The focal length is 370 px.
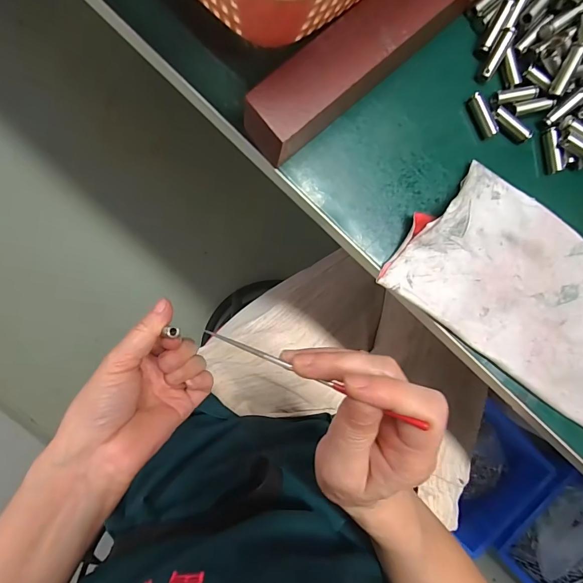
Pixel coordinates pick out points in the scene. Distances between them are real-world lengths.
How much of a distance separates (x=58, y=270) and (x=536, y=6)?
1.17 meters

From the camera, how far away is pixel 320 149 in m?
0.20

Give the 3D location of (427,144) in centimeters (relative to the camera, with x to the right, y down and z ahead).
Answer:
(7.5, -8.2, 20.7)

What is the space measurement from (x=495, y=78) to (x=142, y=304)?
1062 mm

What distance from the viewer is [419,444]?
0.17 metres

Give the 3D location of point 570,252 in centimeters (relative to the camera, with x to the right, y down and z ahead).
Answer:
(15.5, -2.2, 20.8)

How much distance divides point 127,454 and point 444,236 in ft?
0.72

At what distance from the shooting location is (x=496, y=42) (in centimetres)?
20.0

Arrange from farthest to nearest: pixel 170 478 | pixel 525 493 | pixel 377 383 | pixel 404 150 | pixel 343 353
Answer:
pixel 525 493
pixel 170 478
pixel 404 150
pixel 343 353
pixel 377 383

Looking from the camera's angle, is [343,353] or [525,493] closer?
[343,353]

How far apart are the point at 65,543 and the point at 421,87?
32.8 cm

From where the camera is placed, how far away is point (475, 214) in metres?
0.20

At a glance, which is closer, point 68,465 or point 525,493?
point 68,465

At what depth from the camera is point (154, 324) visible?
0.25m

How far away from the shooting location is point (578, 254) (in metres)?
0.21

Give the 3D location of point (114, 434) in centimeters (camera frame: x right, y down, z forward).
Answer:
(-10.6, 8.6, 22.3)

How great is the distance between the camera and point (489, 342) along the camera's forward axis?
206 mm

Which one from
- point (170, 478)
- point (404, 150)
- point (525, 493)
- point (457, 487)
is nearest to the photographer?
point (404, 150)

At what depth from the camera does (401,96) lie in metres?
0.21

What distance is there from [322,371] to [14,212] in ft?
3.72

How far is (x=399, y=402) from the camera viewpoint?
0.16 metres

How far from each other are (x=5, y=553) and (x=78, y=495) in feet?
0.16

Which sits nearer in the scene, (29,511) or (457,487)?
(29,511)
